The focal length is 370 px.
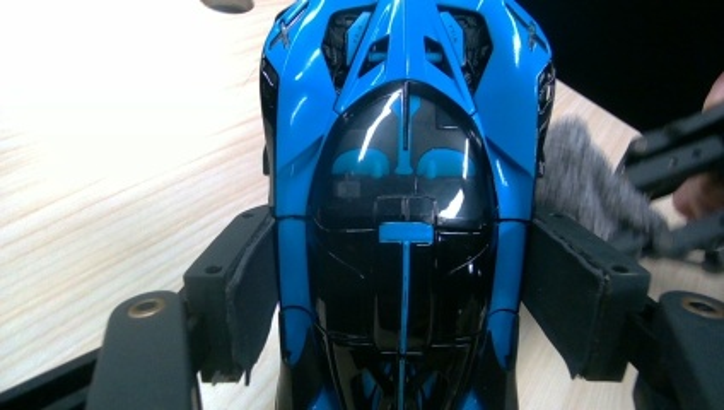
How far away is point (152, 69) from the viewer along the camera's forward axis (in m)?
0.27

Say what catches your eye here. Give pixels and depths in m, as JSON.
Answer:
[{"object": "glossy blue-and-black toy car", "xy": [407, 205], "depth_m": 0.076}]

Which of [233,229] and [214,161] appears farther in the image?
[214,161]

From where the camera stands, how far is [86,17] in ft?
0.93

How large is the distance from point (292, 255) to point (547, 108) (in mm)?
64

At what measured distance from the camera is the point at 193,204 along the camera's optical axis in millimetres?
212

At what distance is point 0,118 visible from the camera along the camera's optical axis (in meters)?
0.21

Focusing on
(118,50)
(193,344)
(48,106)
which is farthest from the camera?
(118,50)

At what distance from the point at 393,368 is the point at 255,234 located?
1.62 inches

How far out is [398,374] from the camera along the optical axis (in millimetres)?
79

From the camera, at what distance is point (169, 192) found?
0.21m

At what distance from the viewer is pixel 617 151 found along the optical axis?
1.213 ft

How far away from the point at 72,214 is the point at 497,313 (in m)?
0.21

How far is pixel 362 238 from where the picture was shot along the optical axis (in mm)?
77

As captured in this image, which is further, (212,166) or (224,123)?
(224,123)

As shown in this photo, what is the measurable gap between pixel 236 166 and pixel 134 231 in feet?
0.23

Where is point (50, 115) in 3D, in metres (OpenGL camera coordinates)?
(-0.189, 0.055, -0.222)

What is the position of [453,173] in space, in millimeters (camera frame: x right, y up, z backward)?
(19, 7, -77)
